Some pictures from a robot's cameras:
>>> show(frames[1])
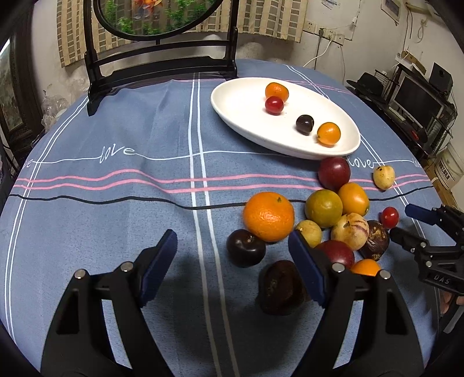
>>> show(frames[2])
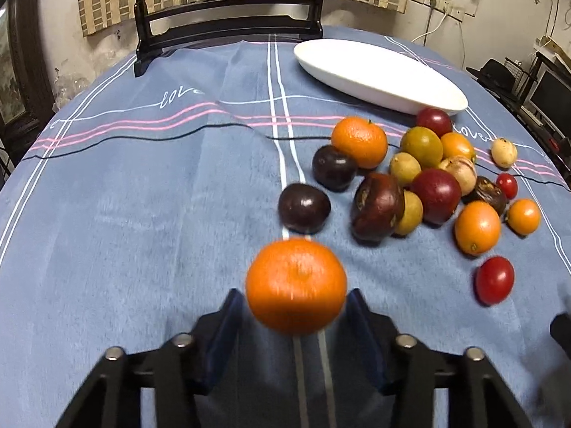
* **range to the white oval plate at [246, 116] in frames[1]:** 10.4 inches
